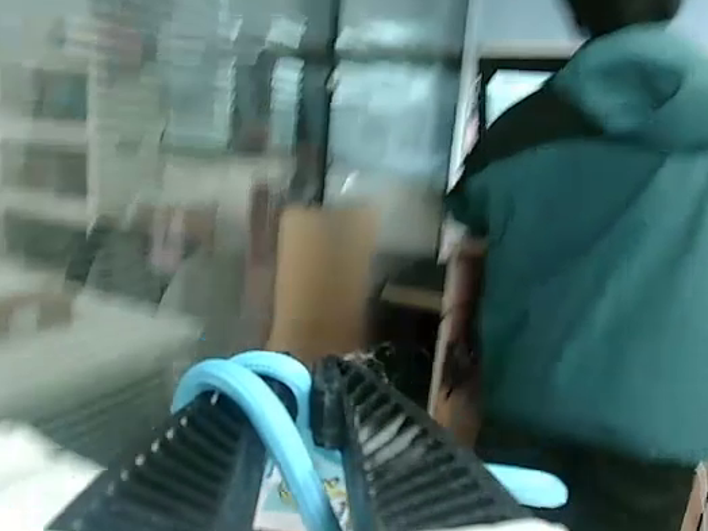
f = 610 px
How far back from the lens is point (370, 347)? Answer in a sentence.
The camera is separated from point (370, 347) by 179.4 centimeters.

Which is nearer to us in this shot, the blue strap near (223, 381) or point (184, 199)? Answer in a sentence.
Out of the blue strap near (223, 381) and point (184, 199), closest to the camera is the blue strap near (223, 381).

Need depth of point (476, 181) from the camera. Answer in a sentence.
Seen from the camera, point (476, 181) lies at a depth of 101.6 centimeters.

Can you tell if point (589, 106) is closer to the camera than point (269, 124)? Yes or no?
yes

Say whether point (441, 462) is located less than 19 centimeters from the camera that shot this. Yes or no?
yes

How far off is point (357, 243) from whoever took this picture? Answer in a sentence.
In camera coordinates, point (357, 243) has a depth of 159.7 centimeters.

